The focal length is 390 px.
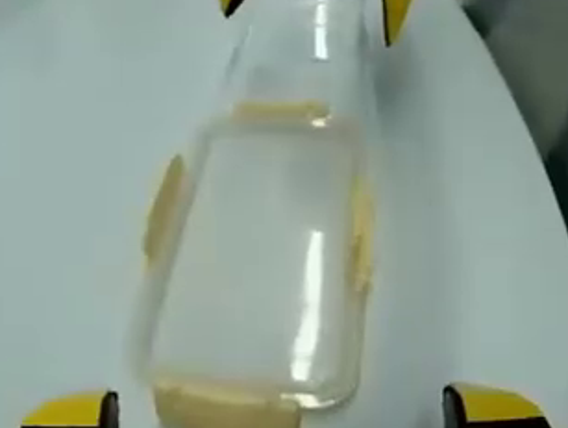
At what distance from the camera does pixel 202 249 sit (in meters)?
0.21

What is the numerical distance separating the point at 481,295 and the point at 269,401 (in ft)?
0.39

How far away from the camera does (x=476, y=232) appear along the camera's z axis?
0.21 meters

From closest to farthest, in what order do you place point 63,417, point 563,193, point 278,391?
point 63,417 < point 278,391 < point 563,193

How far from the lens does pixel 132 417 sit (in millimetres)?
159

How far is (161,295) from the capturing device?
196 mm

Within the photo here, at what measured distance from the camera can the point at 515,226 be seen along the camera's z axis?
20.5 centimetres

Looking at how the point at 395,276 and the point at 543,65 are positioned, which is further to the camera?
the point at 543,65

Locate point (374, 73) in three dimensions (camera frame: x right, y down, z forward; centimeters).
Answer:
(7.2, -11.2, 29.3)

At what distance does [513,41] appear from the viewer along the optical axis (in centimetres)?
32.3

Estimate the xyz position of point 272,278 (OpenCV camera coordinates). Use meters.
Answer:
(-0.006, 0.033, 0.198)

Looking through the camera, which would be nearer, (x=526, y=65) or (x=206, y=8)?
(x=526, y=65)

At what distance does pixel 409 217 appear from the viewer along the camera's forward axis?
0.701 feet

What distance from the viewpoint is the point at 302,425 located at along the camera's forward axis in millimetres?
156

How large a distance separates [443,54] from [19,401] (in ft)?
1.32

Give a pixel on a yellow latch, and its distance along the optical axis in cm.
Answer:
(224,412), 16.0 cm

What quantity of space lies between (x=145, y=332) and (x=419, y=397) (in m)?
0.14

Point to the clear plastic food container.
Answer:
(256,265)

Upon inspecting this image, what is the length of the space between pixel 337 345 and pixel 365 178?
0.10 meters
